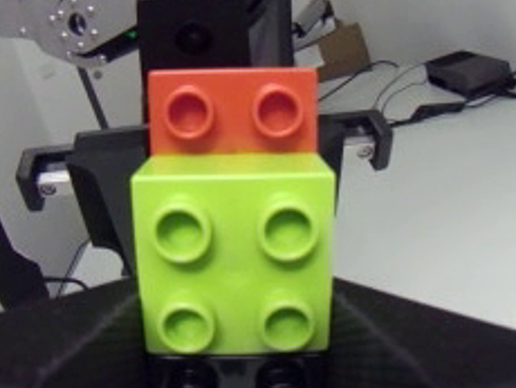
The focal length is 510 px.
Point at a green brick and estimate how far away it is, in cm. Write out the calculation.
Pixel: (232, 211)
Opposite edges: (137, 253), (330, 253)
Span in the image = 330 - 137 = 193 px
True span ≈ 3.3 cm
Distance = focal length · true span / span in the image = 510 · 3.3 / 193 = 8.7 cm
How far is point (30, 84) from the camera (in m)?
2.855
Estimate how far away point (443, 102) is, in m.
1.069
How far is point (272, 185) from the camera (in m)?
0.084
